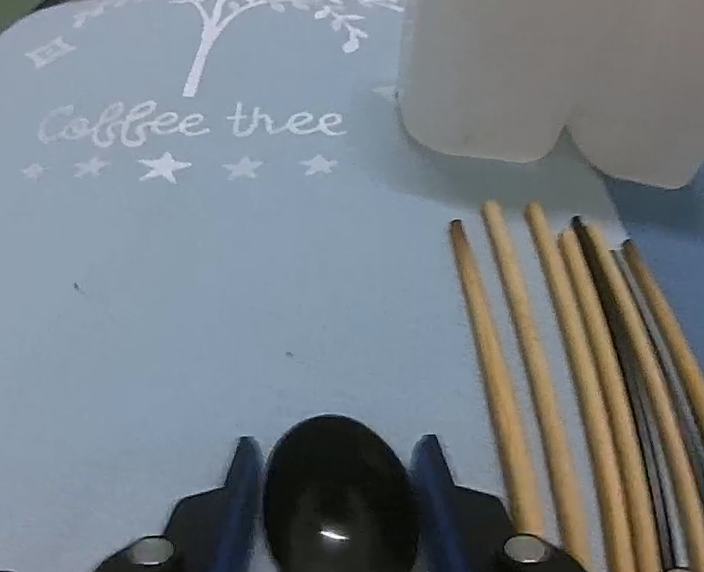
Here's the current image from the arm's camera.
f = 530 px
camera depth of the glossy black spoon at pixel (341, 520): 10.3 cm
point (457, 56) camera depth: 16.5 cm
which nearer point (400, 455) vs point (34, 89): point (400, 455)
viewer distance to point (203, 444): 12.5 cm
